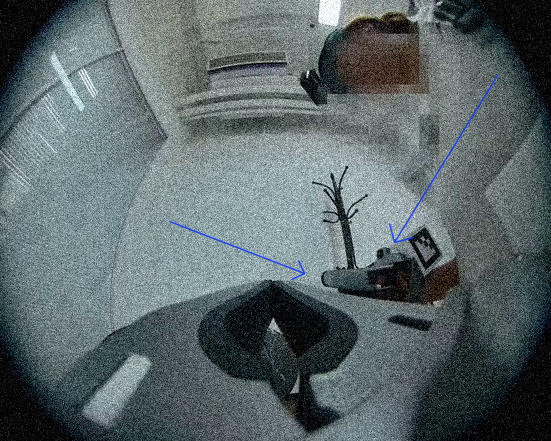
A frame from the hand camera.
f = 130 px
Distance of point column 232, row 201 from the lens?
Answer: About 1072 mm.
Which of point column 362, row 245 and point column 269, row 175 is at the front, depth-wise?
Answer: Point column 362, row 245.
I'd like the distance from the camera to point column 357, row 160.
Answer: About 1279 mm.
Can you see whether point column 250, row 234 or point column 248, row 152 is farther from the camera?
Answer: Point column 248, row 152.
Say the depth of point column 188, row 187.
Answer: About 1150 mm.
